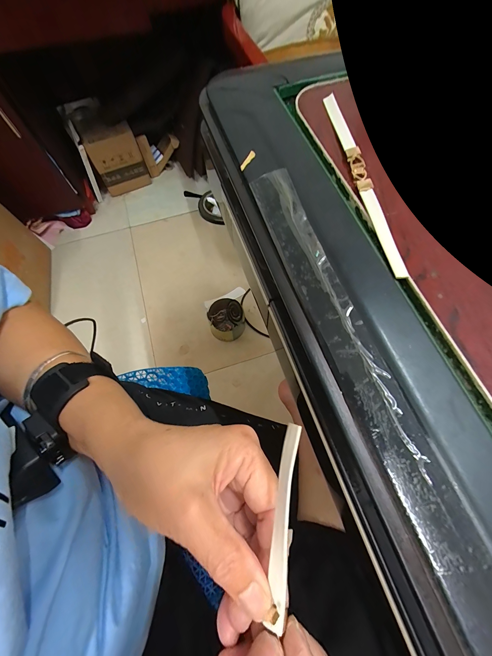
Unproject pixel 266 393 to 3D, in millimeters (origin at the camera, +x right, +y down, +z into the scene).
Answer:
(75, 240, 926)

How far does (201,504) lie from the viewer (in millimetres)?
132

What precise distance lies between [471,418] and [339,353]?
0.080 m

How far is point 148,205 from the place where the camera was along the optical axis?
3.949ft

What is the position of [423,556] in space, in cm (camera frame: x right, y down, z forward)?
(9.4, 12.1, 13.5)

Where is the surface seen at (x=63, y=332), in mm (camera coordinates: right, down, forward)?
(-162, 4, 226)

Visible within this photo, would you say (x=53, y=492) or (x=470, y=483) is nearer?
(x=470, y=483)

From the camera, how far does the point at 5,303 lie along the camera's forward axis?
219 mm

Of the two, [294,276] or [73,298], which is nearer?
[294,276]

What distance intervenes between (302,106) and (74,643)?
48.5 cm

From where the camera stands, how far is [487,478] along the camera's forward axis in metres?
0.138

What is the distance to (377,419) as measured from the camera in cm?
15.6

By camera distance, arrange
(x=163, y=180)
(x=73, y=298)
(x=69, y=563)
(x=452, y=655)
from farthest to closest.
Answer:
1. (x=163, y=180)
2. (x=73, y=298)
3. (x=69, y=563)
4. (x=452, y=655)

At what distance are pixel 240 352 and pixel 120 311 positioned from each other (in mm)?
543

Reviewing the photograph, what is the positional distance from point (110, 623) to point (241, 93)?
482 mm

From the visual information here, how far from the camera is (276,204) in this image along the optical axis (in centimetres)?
21.9

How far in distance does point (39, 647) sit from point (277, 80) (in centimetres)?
49.8

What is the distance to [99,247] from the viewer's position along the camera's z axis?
1.168 metres

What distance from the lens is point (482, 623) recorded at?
0.399 feet

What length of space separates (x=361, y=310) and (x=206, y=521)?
157 mm

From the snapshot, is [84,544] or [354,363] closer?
[354,363]

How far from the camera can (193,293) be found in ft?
3.409

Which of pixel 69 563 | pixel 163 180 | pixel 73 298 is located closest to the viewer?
pixel 69 563
